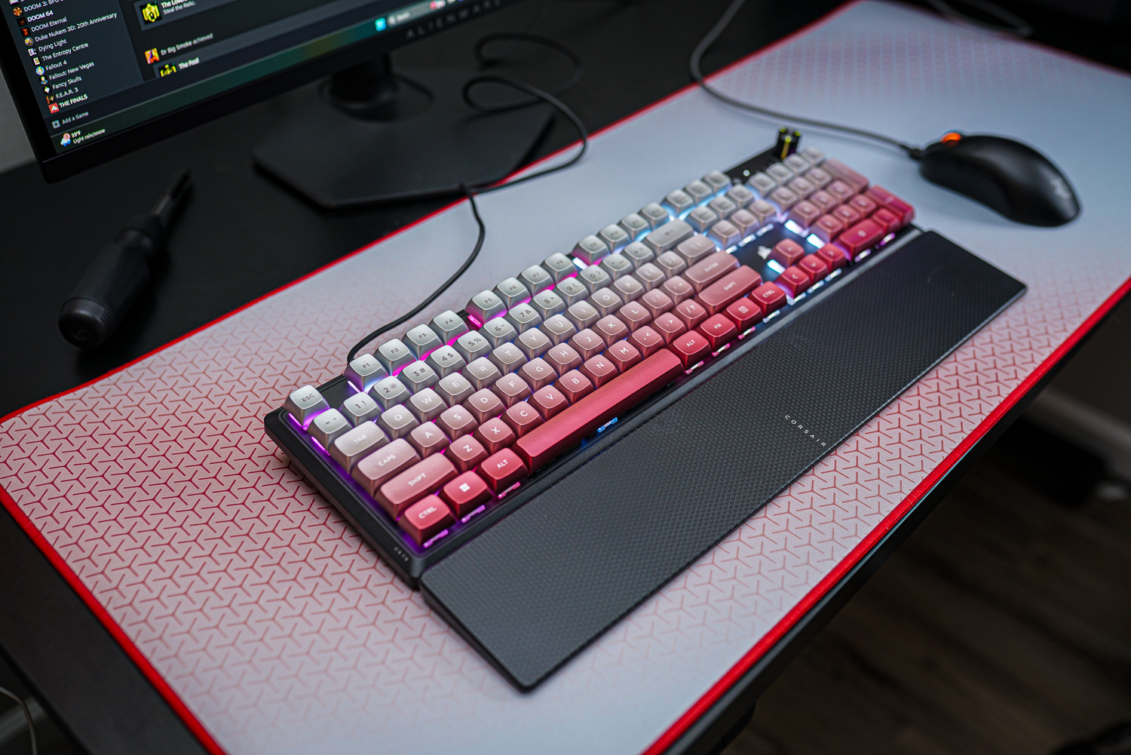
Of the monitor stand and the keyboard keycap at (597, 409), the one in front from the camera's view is the keyboard keycap.
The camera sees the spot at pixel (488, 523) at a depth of 23.0 inches.
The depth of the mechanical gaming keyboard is 25.0 inches.
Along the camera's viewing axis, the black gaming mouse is 31.4 inches out.
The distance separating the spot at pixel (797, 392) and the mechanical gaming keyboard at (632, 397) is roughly 4.0 inches.
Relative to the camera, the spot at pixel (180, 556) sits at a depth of 23.2 inches.
